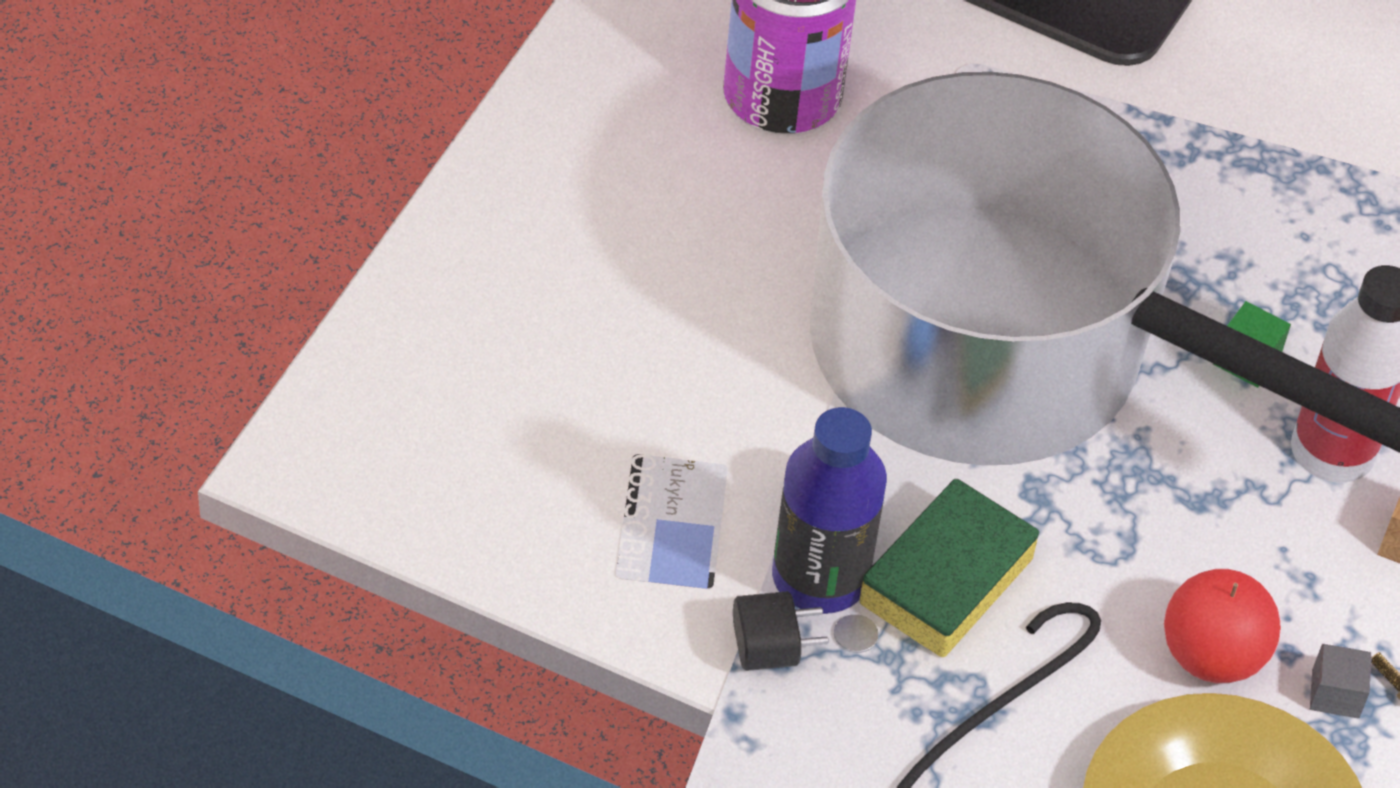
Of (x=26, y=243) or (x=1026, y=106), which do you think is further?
(x=26, y=243)

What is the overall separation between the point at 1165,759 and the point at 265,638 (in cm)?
68.2

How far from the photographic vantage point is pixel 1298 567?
1.834 meters

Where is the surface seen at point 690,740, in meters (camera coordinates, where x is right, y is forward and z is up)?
(-0.007, 2.555, -0.268)

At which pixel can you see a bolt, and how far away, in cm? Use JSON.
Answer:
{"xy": [1387, 670], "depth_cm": 178.4}

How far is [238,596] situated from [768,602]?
3.080ft

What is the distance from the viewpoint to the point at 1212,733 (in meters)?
1.749

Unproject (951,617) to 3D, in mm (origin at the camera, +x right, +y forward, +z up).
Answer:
(135, 1766, -120)

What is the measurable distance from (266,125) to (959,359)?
126.8 cm

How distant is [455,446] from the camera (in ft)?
6.075

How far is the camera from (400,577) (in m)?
1.796

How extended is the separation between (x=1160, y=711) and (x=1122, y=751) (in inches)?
1.28

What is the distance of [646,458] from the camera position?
185.4 cm

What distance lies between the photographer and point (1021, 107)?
191.2 cm

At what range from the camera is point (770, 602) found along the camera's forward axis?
1765 millimetres

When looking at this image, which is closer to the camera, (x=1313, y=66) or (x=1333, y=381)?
(x=1333, y=381)

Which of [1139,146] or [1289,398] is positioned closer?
[1289,398]

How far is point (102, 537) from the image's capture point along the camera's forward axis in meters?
2.639
